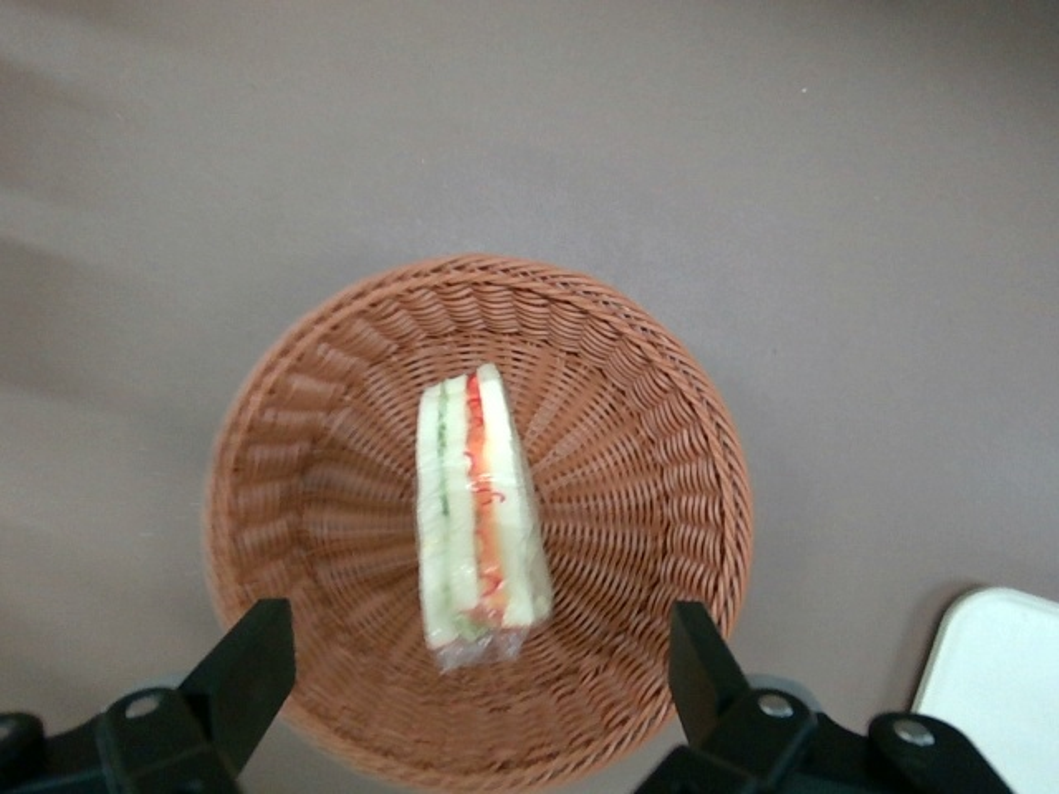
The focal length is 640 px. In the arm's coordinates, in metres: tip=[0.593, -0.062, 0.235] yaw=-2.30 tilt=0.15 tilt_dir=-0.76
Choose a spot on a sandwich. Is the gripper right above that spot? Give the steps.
Sandwich: at (480, 513)
Spot straight below the gripper: (505, 515)
Error right in the image ≈ -0.011 m
Error up in the image ≈ 0.001 m
Image right, in the arm's axes = (cos(yaw), sin(yaw)) = (cos(-2.30), sin(-2.30)) = (-0.666, -0.746)
Image up, in the arm's axes = (-sin(yaw), cos(yaw)) = (0.746, -0.666)
Move = error right × image right + error up × image up = -0.011 × (-0.666, -0.746) + 0.001 × (0.746, -0.666) = (0.008, 0.008) m
Goal = tip + move = (0.593, -0.062) + (0.008, 0.008) = (0.601, -0.054) m
Length of the move = √(0.008² + 0.008²) = 0.011 m
Lined up (within 0.02 m)? 0.011 < 0.02, so yes
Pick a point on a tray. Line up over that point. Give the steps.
Tray: at (1001, 679)
Spot straight below the gripper: (505, 515)
Error right in the image ≈ 0.308 m
Error up in the image ≈ -0.127 m
Image right, in the arm's axes = (cos(yaw), sin(yaw)) = (cos(-2.30), sin(-2.30)) = (-0.666, -0.746)
Image up, in the arm's axes = (-sin(yaw), cos(yaw)) = (0.746, -0.666)
Move = error right × image right + error up × image up = 0.308 × (-0.666, -0.746) + (-0.127) × (0.746, -0.666) = (-0.300, -0.145) m
Goal = tip + move = (0.593, -0.062) + (-0.300, -0.145) = (0.293, -0.207) m
Length of the move = √((-0.300)² + (-0.145)²) = 0.333 m
Already lined up (within 0.02 m)? 0.333 ≥ 0.02, so no
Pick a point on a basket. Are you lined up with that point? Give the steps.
Basket: at (662, 430)
Spot straight below the gripper: (505, 515)
Error right in the image ≈ 0.088 m
Error up in the image ≈ 0.033 m
Image right, in the arm's axes = (cos(yaw), sin(yaw)) = (cos(-2.30), sin(-2.30)) = (-0.666, -0.746)
Image up, in the arm's axes = (-sin(yaw), cos(yaw)) = (0.746, -0.666)
Move = error right × image right + error up × image up = 0.088 × (-0.666, -0.746) + 0.033 × (0.746, -0.666) = (-0.034, -0.088) m
Goal = tip + move = (0.593, -0.062) + (-0.034, -0.088) = (0.559, -0.150) m
Length of the move = √((-0.034)² + (-0.088)²) = 0.094 m
Lined up (within 0.02 m)? 0.094 ≥ 0.02, so no
